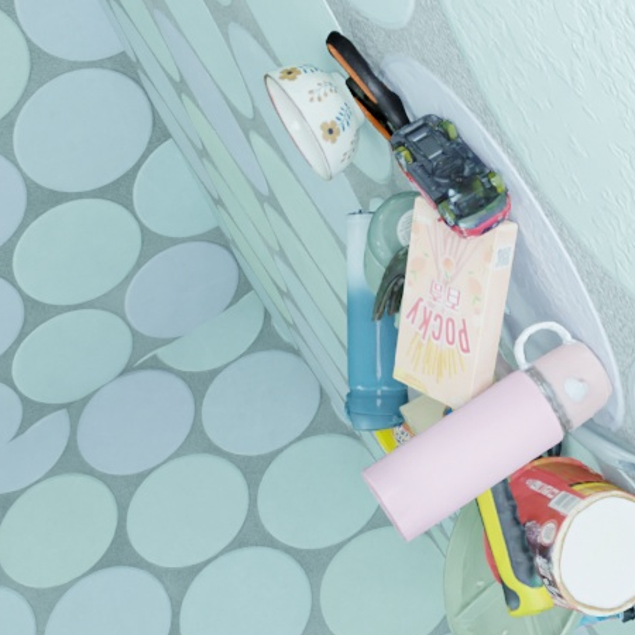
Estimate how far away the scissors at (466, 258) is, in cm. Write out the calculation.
Edges: (416, 199), (416, 319)
Real size across the view ≈ 10.0 cm
Size in the image = 319 - 199 = 120 px
Focal length ≈ 1290 px
Distance from the camera = focal length × real size / size in the image = 1290 × 10.0 / 120 = 107.5 cm
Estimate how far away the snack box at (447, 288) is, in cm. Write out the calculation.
Edges: (423, 196), (458, 406)
Real size across the view ≈ 16.7 cm
Size in the image = √((458 - 423)² + (406 - 196)²) = 213 px
Distance from the camera = focal length × real size / size in the image = 1290 × 16.7 / 213 = 101.1 cm
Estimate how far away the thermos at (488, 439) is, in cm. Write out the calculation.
Edges: (382, 509), (601, 363)
Real size across the view ≈ 20.1 cm
Size in the image = √((601 - 382)² + (509 - 363)²) = 263 px
Distance from the camera = focal length × real size / size in the image = 1290 × 20.1 / 263 = 98.6 cm
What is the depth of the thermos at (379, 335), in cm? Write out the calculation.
Edges: (373, 212), (372, 432)
Real size across the view ≈ 22.1 cm
Size in the image = √((373 - 372)² + (432 - 212)²) = 220 px
Distance from the camera = focal length × real size / size in the image = 1290 × 22.1 / 220 = 129.6 cm
